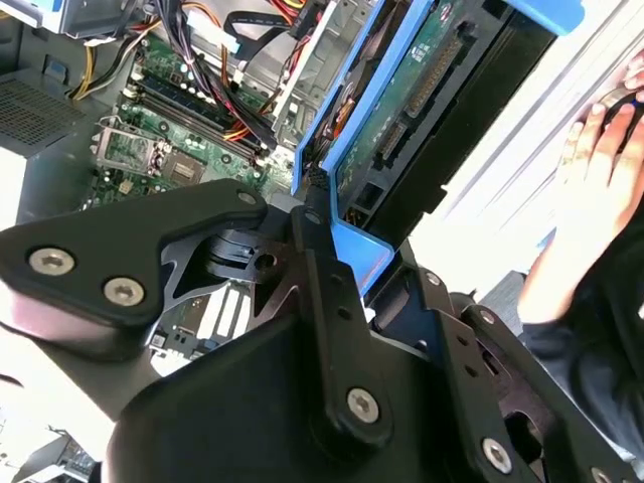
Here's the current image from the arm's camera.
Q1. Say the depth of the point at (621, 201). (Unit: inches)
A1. About 16.5 inches from the camera.

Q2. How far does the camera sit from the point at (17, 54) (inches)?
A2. 16.1 inches or so.

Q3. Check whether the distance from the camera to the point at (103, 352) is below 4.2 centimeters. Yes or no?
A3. no

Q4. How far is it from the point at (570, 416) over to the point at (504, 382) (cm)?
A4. 1.5 centimeters or so.

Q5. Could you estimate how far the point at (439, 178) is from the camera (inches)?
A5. Roughly 4.8 inches.

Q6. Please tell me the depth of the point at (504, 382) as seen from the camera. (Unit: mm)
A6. About 101 millimeters from the camera.

